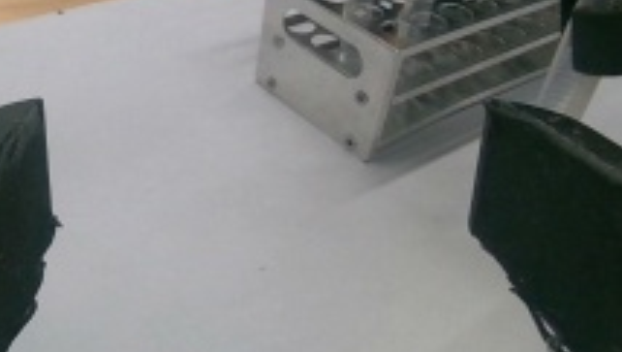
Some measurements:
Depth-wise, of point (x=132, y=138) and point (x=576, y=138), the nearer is point (x=576, y=138).
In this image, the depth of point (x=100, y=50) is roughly 0.417 m.
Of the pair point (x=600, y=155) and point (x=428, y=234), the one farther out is point (x=428, y=234).
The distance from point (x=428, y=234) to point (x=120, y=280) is 0.153 m.
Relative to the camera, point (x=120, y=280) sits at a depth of 0.273 m.
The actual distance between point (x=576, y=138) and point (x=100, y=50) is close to 0.383 m.
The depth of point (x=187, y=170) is 0.338 m.
